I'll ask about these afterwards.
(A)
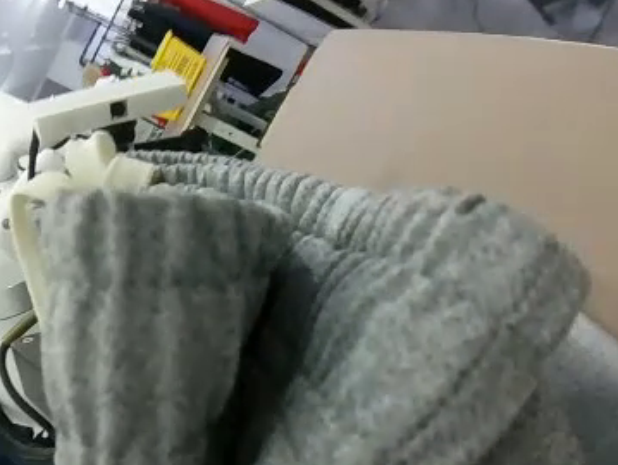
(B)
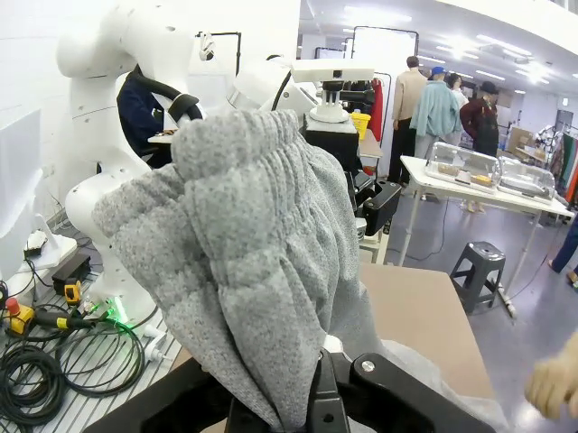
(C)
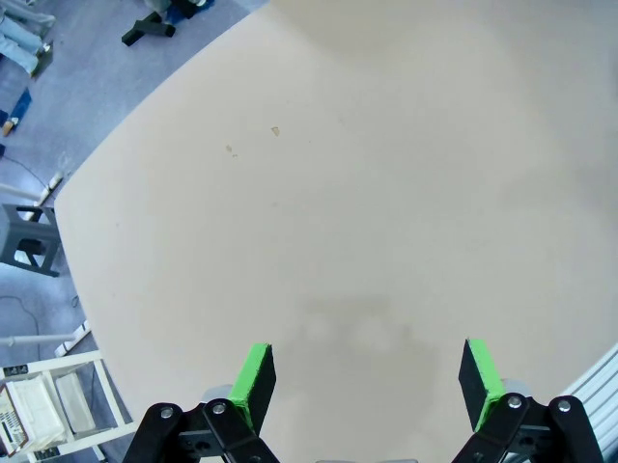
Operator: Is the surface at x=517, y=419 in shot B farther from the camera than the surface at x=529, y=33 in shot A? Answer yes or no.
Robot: no
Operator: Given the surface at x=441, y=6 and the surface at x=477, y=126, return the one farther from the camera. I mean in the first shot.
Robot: surface at x=441, y=6
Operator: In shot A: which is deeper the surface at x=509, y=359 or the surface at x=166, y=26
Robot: surface at x=166, y=26
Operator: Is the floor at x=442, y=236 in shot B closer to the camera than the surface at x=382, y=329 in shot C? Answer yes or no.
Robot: no
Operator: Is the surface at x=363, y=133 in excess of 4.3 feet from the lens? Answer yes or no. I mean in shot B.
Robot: yes
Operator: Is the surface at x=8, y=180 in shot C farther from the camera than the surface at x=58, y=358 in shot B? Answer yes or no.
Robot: yes
